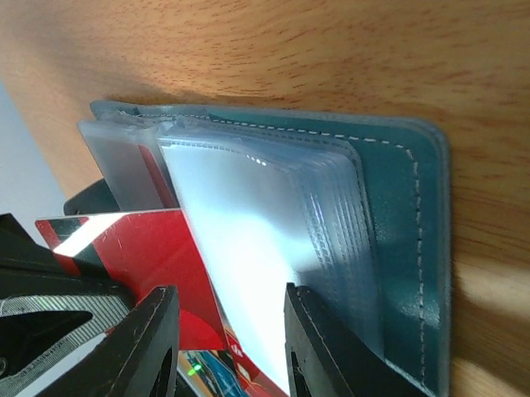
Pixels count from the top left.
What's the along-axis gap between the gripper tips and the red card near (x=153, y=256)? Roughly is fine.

4 cm.

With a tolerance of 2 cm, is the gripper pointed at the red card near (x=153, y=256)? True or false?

False.

